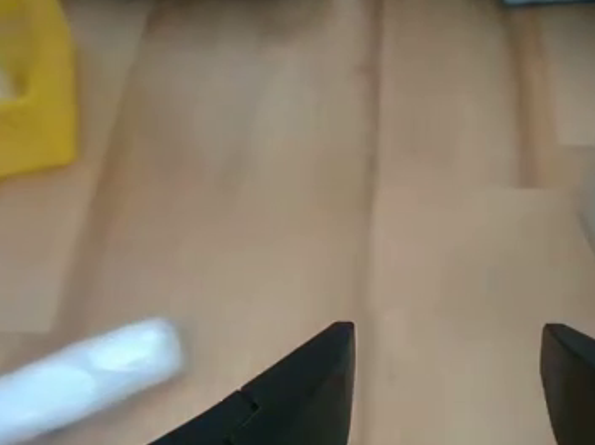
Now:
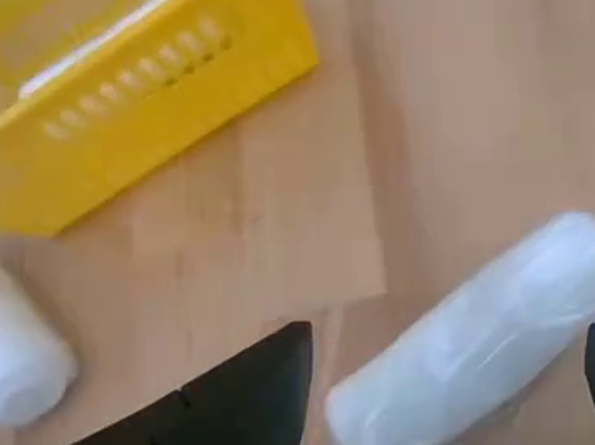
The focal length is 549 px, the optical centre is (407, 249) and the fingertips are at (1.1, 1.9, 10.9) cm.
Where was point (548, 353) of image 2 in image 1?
[108, 398]
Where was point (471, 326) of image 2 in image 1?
[61, 371]
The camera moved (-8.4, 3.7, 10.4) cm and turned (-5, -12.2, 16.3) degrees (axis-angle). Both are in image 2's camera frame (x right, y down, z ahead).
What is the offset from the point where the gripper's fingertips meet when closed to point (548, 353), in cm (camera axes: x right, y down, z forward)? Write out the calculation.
Same point in image 1: (108, 398)
Lens distortion: small
With the camera's turn undone = (108, 398) rotated by (5, 12.2, -16.3) degrees = (290, 393)
Disparity in x = 290 − 548 = -258 px
Pixels from centre = 290 − 407 = -117 px
Depth = (focal length × move right − pixels from centre × move ahead) / disparity = (549 × (-8.4) − (-117) × 10.4) / (-258) = (-4611.6 − (-1216.8)) / (-258) = -3394.8 / (-258) = 13.2 cm
Right of the camera = (x − centre x) × depth / focal length = (548 − 407) × 13.2 / 549 = 3.4 cm
Down from the camera = (y − centre y) × depth / focal length = (353 − 249) × 13.2 / 549 = 2.5 cm
Offset = (right, down, depth) − fingertips = (3.4, 2.5, 13.2) − (1.1, 1.9, 10.9) = (2.3, 0.6, 2.3) cm
If I closed now, would that point be between the fingertips? no
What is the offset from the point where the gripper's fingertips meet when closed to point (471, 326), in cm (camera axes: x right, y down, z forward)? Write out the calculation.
Same point in image 1: (61, 371)
Lens distortion: small
With the camera's turn undone = (61, 371) rotated by (5, 12.2, -16.3) degrees = (245, 379)
Disparity in x = 245 − 471 = -226 px
Pixels from centre = 245 − 407 = -162 px
Depth = (focal length × move right − pixels from centre × move ahead) / disparity = (549 × (-8.4) − (-162) × 10.4) / (-226) = (-4611.6 − (-1684.8)) / (-226) = -2926.8 / (-226) = 13.0 cm
Right of the camera = (x − centre x) × depth / focal length = (471 − 407) × 13.0 / 549 = 1.5 cm
Down from the camera = (y − centre y) × depth / focal length = (326 − 249) × 13.0 / 549 = 1.8 cm
Offset = (right, down, depth) − fingertips = (1.5, 1.8, 13.0) − (1.1, 1.9, 10.9) = (0.4, -0.1, 2.1) cm
If I closed now, would that point be between the fingertips? no
